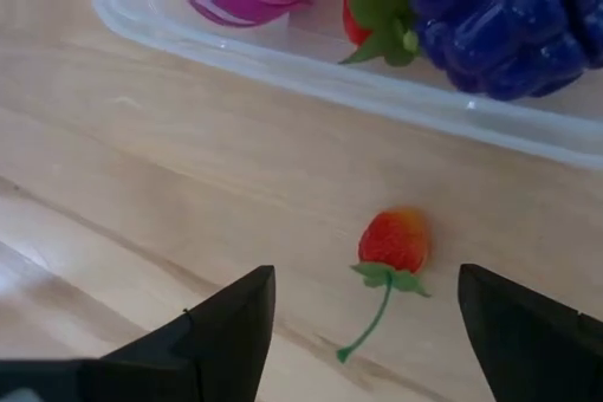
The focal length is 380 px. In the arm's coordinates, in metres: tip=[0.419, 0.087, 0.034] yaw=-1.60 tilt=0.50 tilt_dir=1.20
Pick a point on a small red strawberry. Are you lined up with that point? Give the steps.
Small red strawberry: at (395, 240)
Going straight down, the gripper lands at: (386, 262)
Offset right in the picture: about 0.002 m
Offset up in the picture: about 0.007 m
Picture right, in the arm's axes = (cos(yaw), sin(yaw)) = (cos(-1.60), sin(-1.60)) = (-0.029, -1.000)
Picture up, in the arm's axes = (-sin(yaw), cos(yaw)) = (1.000, -0.029)
Move = offset right * picture right + offset up * picture up = 0.002 * (-0.029, -1.000) + 0.007 * (1.000, -0.029) = (0.007, -0.002) m
New position = tip + move = (0.419, 0.087) + (0.007, -0.002) = (0.426, 0.085) m
Length of the move = sqrt(0.007^2 + (-0.002)^2) = 0.007 m
Lined up (within 0.02 m)? 0.007 < 0.02, so yes
